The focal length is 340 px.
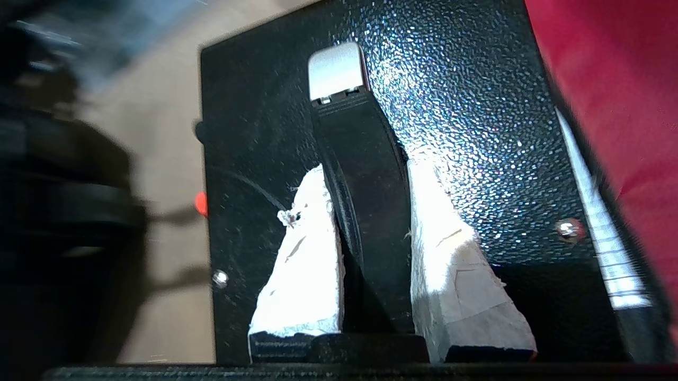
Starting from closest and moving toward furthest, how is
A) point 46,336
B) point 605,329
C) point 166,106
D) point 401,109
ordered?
point 605,329, point 401,109, point 46,336, point 166,106

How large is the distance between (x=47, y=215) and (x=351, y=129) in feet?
1.448

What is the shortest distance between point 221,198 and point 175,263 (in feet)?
1.167

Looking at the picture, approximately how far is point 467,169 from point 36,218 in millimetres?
473

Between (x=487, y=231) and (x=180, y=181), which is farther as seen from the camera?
(x=180, y=181)

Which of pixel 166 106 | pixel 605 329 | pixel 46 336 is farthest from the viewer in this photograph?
pixel 166 106

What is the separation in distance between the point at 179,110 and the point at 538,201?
0.517 m

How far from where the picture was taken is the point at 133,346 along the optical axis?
46.0 centimetres

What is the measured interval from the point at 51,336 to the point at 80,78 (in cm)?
44.6

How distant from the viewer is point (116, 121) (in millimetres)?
571

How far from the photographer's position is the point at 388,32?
6.05 inches

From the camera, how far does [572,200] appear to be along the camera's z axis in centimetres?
12.1

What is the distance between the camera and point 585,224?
119 millimetres

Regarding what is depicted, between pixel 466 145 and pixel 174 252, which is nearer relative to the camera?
pixel 466 145

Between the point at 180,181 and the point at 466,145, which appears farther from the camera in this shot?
the point at 180,181

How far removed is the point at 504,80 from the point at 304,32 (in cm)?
9.4

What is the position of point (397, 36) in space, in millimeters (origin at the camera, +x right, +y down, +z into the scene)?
(25, -70, 152)

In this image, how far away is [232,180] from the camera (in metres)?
0.160

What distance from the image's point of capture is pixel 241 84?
0.170 metres

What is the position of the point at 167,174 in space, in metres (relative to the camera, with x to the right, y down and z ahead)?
(-0.254, -0.026, 0.497)

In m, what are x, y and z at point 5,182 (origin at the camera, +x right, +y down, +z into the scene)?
(-0.355, -0.009, 0.357)

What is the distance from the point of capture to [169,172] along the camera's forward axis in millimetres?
497

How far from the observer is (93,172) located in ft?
1.842
